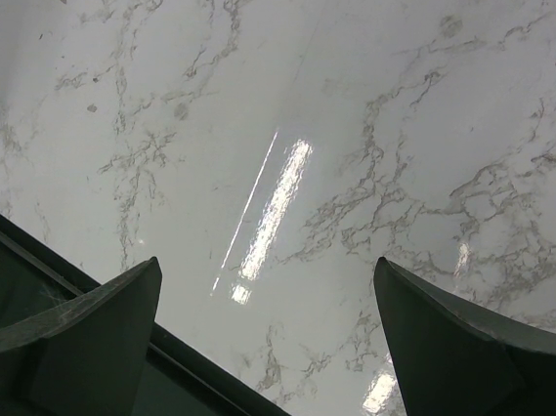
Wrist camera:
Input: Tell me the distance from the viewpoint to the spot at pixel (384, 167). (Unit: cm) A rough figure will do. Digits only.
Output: 25
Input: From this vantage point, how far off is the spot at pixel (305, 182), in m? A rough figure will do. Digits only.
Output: 0.27
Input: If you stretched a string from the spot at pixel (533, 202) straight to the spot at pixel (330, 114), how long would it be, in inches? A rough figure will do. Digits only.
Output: 5
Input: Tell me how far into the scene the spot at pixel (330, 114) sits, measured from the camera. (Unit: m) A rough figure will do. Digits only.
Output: 0.26
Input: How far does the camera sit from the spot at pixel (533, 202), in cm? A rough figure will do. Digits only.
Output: 22
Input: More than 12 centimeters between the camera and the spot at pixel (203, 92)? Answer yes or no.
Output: yes
